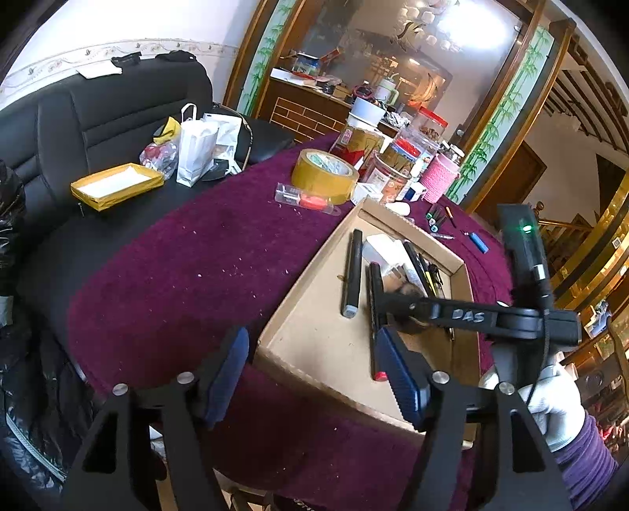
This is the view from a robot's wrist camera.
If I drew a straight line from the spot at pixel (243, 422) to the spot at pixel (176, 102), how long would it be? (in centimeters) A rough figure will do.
About 129 centimeters apart.
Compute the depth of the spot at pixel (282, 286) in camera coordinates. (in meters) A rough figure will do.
Roughly 0.24 meters from the viewpoint.
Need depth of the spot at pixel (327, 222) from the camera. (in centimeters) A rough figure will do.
Roughly 35 centimeters.
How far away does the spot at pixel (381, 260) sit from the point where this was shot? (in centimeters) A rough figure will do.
The spot at pixel (381, 260) sits about 29 centimeters away.
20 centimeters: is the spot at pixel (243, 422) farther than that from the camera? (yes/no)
No
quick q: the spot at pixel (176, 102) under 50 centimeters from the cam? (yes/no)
No
